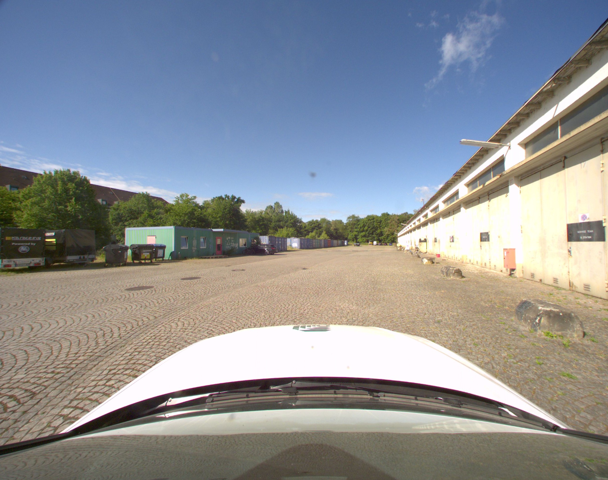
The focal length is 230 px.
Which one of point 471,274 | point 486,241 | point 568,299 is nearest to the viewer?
point 568,299

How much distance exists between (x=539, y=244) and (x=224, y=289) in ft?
34.4

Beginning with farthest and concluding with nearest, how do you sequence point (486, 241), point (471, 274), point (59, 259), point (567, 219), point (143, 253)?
point (143, 253) → point (59, 259) → point (486, 241) → point (471, 274) → point (567, 219)

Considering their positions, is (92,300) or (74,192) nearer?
(92,300)

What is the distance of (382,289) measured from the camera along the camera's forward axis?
6.97 m

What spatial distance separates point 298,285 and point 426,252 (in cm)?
2585

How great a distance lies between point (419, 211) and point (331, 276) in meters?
25.6

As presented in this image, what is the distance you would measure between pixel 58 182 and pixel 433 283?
51.0 m

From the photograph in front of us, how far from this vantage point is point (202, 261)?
20.4 m

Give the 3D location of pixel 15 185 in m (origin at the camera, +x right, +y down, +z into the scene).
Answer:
(-65.70, -11.64, 50.99)

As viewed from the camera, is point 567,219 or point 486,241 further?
point 486,241

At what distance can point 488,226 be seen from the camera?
10.9 metres

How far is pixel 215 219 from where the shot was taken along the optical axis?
2124 inches

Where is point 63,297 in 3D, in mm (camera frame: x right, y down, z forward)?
(-7405, 1742, 6878)

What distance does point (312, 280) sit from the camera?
919cm

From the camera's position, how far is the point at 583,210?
5.65 m

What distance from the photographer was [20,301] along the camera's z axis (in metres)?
6.26

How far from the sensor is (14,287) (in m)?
8.27

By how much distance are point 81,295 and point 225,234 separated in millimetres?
20662

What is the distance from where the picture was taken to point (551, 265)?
678 cm

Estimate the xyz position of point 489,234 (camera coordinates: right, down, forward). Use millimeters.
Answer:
(8580, -203, 10764)

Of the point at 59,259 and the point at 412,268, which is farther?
the point at 59,259

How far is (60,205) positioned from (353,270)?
46.4 m
